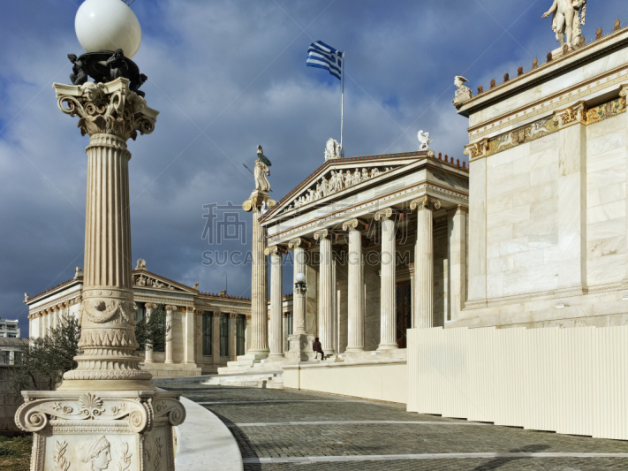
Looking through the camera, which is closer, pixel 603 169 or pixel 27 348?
pixel 603 169

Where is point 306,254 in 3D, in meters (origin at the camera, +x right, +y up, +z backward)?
(-0.50, -1.16, -38.81)

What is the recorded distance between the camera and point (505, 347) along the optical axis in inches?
644

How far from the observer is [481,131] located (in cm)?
2218

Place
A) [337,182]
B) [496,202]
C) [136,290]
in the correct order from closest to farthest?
[496,202]
[337,182]
[136,290]

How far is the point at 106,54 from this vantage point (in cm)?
722

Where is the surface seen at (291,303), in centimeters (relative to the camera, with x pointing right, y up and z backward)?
(-185, -569, -5192)

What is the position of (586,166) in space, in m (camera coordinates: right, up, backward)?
(8.34, 2.11, -19.13)

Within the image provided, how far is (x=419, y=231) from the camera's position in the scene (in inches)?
1171

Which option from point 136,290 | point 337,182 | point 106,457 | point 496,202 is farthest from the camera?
point 136,290

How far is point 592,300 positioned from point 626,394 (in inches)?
182

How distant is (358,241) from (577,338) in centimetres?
1911

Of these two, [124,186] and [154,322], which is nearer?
[124,186]

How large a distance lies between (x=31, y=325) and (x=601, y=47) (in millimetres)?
64260

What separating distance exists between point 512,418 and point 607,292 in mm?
4728

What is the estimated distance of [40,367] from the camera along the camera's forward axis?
25.4m

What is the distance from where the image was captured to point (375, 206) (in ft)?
106

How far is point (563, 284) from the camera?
1881 centimetres

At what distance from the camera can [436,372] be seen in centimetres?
1836

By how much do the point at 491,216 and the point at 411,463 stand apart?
12698 mm

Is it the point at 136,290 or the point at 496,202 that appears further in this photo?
the point at 136,290

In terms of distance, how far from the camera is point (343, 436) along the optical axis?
42.5 ft

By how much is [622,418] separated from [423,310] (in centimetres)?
1549
